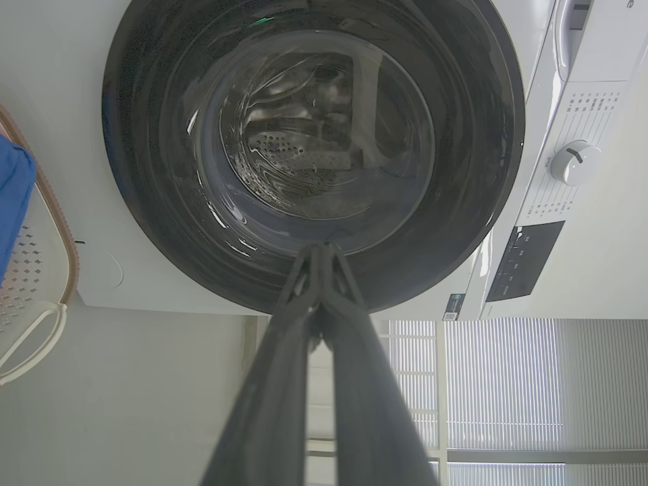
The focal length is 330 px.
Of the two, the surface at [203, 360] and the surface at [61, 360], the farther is the surface at [203, 360].
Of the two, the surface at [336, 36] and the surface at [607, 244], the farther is the surface at [607, 244].
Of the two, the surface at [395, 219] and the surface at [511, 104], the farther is the surface at [395, 219].
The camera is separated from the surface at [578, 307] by 62.0 cm.
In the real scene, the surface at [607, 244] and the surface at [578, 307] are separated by 15.0 cm, point to point.
